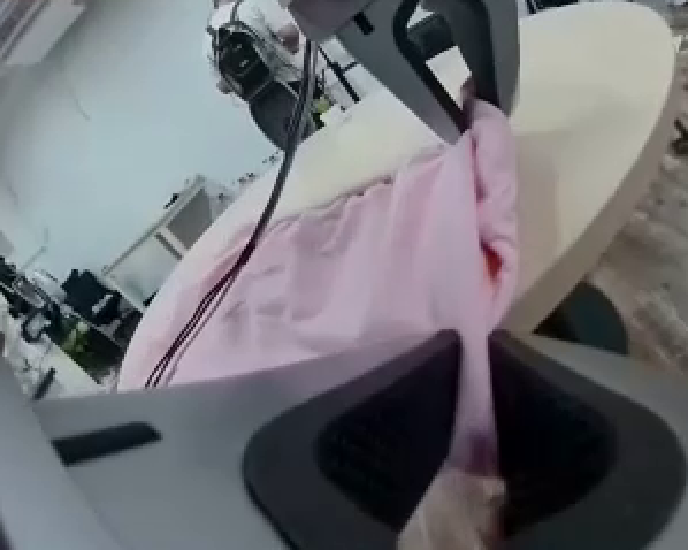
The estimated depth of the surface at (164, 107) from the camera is 11 ft.
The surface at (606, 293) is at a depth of 3 ft.
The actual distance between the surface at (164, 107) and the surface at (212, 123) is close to 2 ft.
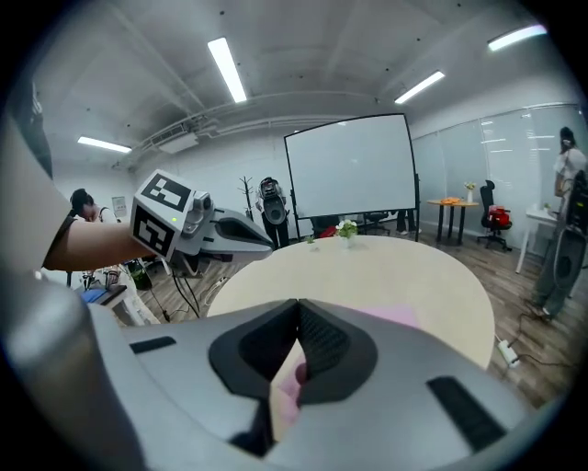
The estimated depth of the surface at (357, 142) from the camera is 3 ft.
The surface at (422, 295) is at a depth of 1 ft.
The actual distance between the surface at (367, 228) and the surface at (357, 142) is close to 9 ft.
